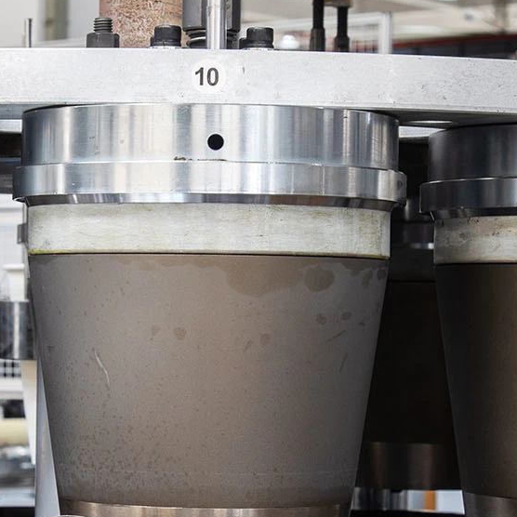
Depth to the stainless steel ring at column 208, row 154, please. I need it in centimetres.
130.1 centimetres.
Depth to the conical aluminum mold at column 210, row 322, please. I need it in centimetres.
130.7 centimetres.
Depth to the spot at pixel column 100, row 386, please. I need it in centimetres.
133.3 centimetres.
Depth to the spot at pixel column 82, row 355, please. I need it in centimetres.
133.8 centimetres.
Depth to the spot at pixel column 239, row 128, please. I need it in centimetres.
130.2 centimetres.
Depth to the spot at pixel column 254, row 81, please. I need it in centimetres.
130.6 centimetres.
